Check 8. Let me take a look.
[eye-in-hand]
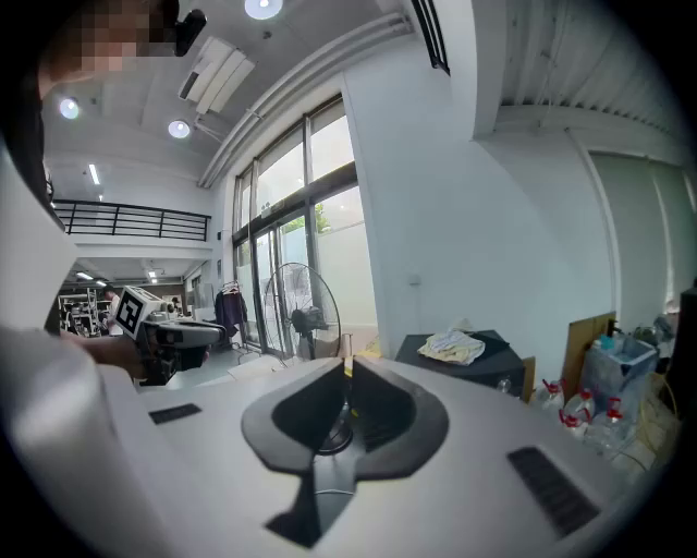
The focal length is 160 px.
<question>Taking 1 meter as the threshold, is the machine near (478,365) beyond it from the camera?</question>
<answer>no</answer>
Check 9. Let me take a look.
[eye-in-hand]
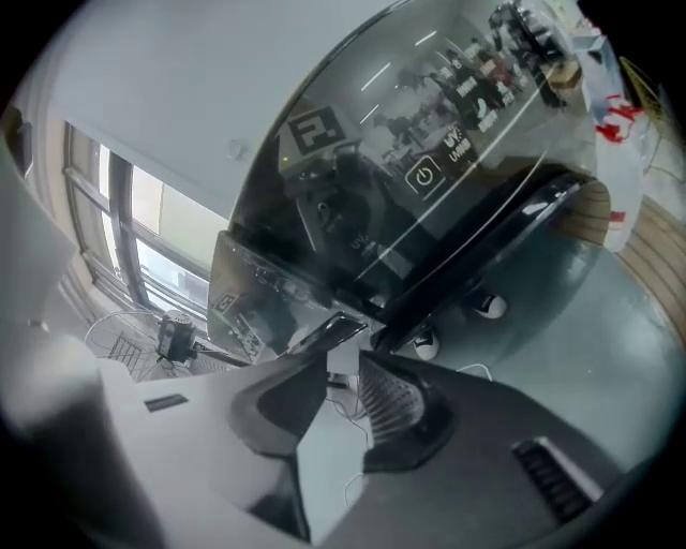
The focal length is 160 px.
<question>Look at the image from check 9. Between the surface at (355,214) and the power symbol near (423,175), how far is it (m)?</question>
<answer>0.04</answer>
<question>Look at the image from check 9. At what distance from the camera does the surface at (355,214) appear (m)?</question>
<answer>0.09</answer>
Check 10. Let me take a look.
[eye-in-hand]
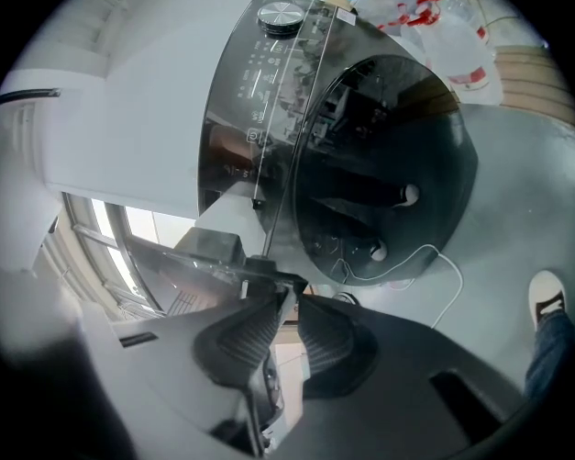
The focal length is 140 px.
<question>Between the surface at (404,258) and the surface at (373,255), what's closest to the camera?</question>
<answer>surface at (404,258)</answer>
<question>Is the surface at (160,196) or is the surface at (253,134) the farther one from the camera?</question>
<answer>surface at (160,196)</answer>
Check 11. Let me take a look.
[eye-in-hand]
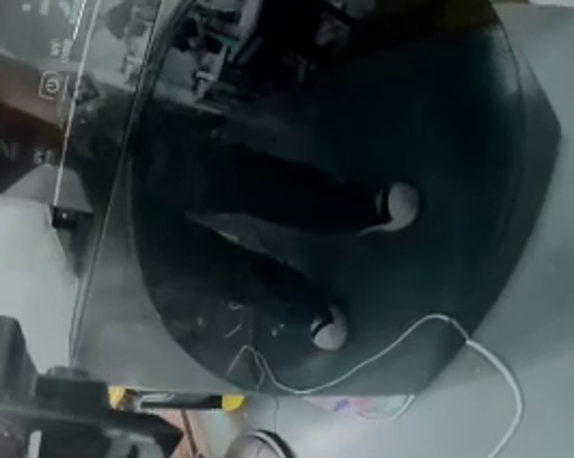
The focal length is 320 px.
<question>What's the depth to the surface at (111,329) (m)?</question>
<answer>0.28</answer>
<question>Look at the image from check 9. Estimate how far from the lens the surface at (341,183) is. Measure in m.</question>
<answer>0.08</answer>
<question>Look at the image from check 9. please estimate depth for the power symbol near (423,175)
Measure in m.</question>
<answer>0.07</answer>
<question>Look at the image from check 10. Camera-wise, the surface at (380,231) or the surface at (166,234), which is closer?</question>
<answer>surface at (380,231)</answer>
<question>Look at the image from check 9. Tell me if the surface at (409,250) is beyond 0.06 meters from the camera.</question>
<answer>yes</answer>
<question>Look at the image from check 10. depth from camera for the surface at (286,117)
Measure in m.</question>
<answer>0.15</answer>
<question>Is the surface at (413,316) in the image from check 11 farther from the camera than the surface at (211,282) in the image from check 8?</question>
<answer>no</answer>
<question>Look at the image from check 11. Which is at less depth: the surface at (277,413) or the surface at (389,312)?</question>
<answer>surface at (389,312)</answer>
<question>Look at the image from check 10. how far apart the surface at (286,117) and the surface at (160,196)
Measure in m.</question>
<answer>1.23</answer>
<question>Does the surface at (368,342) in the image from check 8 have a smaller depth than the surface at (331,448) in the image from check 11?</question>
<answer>no</answer>
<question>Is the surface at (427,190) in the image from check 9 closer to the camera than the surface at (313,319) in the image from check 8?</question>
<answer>yes</answer>
